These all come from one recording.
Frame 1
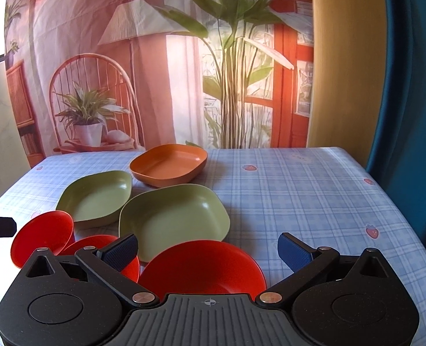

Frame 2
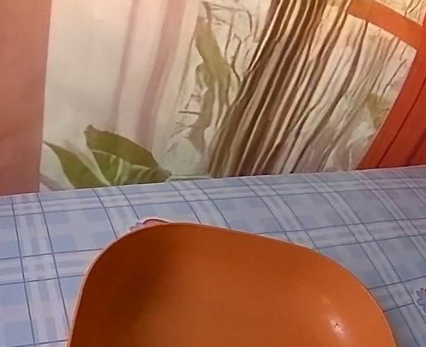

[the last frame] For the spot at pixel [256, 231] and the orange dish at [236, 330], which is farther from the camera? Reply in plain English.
Looks like the spot at pixel [256, 231].
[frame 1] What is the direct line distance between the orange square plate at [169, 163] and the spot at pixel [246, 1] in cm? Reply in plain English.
That's roughly 45.3cm.
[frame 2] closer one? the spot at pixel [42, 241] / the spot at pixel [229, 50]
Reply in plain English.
Looks like the spot at pixel [42, 241].
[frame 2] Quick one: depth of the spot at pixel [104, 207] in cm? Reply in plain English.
The camera is 26.2cm from the spot at pixel [104, 207].
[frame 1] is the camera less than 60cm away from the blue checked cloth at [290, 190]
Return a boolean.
true
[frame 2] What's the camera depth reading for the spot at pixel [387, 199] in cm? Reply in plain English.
That's 35.2cm.
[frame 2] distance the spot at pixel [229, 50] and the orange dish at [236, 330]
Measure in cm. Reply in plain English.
Looks like 20.0cm.
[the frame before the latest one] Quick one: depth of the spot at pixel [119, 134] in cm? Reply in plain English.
Depth: 66.5cm.
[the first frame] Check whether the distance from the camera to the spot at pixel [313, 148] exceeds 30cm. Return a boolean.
true
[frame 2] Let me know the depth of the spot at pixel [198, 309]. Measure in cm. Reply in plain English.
That's 20.1cm.
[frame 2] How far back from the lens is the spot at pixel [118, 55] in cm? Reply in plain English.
I'd estimate 30.8cm.
